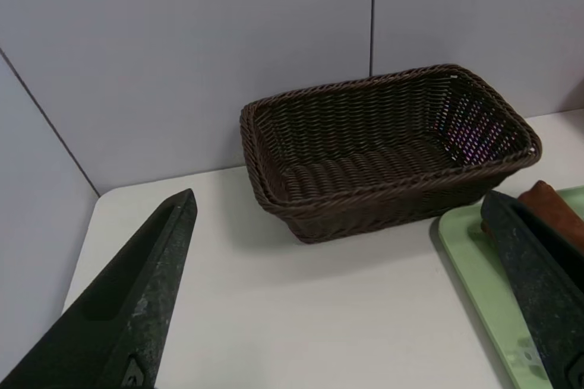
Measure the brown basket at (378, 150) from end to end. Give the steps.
Physical span ≈ 29.7 cm
Opposite edges: (249, 178), (523, 120)
Apparent span = sqrt((523 - 249)^2 + (178 - 120)^2) = 280 px
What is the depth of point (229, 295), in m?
0.41
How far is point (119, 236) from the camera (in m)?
0.49
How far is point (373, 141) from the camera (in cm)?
53.0
